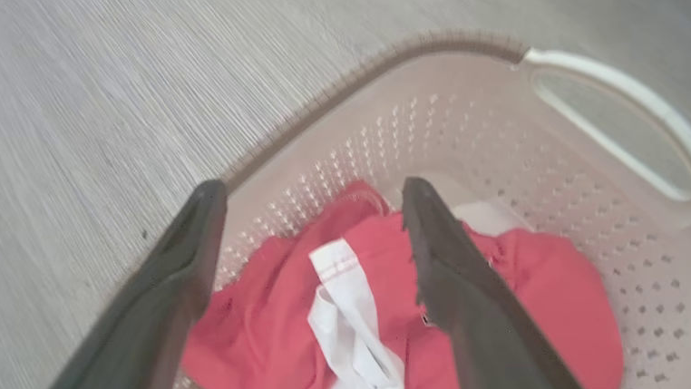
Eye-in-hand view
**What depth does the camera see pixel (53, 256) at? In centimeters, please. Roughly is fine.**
The camera is 40 centimeters from pixel (53, 256).

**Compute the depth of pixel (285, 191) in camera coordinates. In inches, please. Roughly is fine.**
Its depth is about 11 inches.

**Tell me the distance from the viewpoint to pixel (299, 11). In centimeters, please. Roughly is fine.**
Depth: 44 centimeters.

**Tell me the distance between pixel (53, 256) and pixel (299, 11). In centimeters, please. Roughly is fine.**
~33 centimeters

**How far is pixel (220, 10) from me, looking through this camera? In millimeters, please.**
Its depth is about 451 millimeters.

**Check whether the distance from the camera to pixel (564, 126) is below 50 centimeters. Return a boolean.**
True

